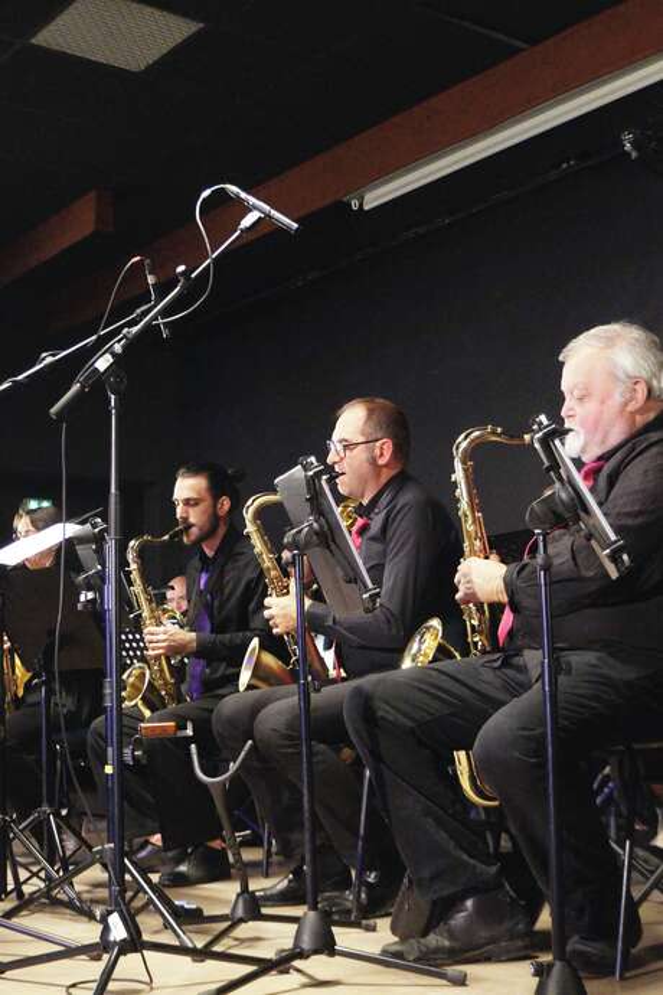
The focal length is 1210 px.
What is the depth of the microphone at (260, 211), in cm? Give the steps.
Opposite edges: (222, 187), (297, 230)
True size parallel to the image plane ≈ 21.6 cm
Size in pixels = √((297 - 222)² + (230 - 187)²) = 86 px
Depth = focal length × true size / size in pixels = 1210 × 21.6 / 86 = 303.9 cm
